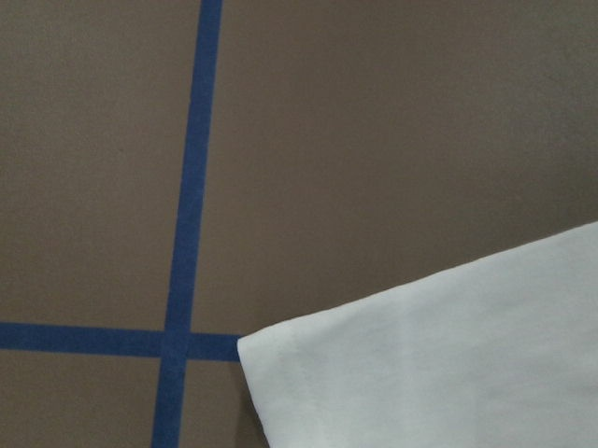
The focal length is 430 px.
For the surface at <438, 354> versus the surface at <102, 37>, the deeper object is the surface at <102, 37>.
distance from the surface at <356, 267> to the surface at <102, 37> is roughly one hundred fifty millimetres
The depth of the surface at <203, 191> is one hundred seventy-seven millimetres.
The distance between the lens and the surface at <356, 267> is one hundred seventy-two millimetres.
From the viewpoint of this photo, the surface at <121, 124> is one hundred eighty-three millimetres away.
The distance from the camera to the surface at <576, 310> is one hundred seventy millimetres.
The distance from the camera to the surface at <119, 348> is one hundred sixty-one millimetres.
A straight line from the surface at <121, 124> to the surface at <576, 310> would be one hundred ninety-nine millimetres long.
